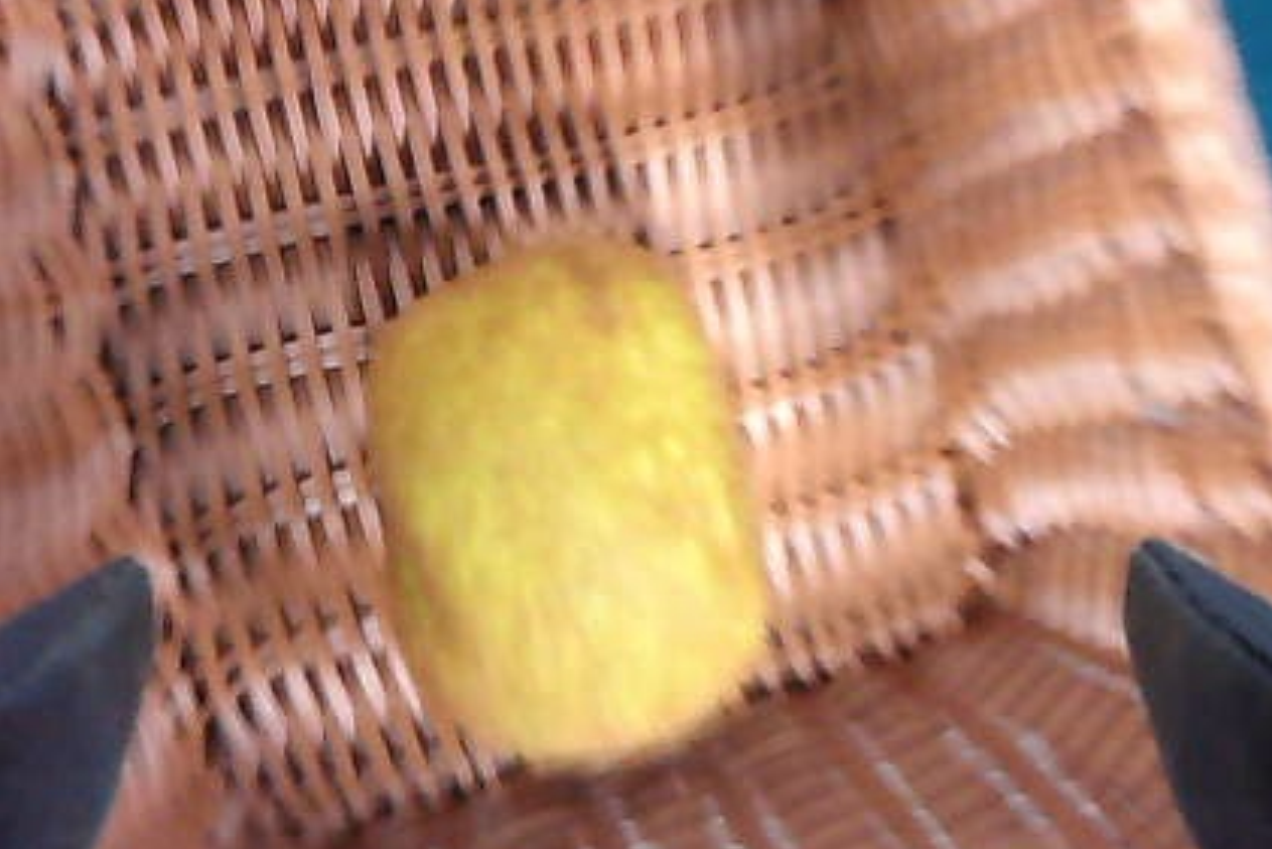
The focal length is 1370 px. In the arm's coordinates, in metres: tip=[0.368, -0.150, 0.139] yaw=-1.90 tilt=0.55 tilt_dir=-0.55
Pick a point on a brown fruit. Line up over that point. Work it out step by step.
Brown fruit: at (557, 493)
Where the gripper would land: (600, 566)
Offset right in the image ~ -0.006 m
Offset up in the image ~ 0.008 m
Image right, in the arm's axes = (cos(yaw), sin(yaw)) = (cos(-1.90), sin(-1.90)) = (-0.323, -0.946)
Image up, in the arm's axes = (-sin(yaw), cos(yaw)) = (0.946, -0.323)
Move = offset right * image right + offset up * image up = -0.006 * (-0.323, -0.946) + 0.008 * (0.946, -0.323) = (0.010, 0.003) m
Goal = tip + move = (0.368, -0.150) + (0.010, 0.003) = (0.378, -0.147) m
Length of the move = sqrt(0.010**2 + 0.003**2) = 0.010 m
Lined up before moving (within 0.02 m)? 0.010 < 0.02, so yes
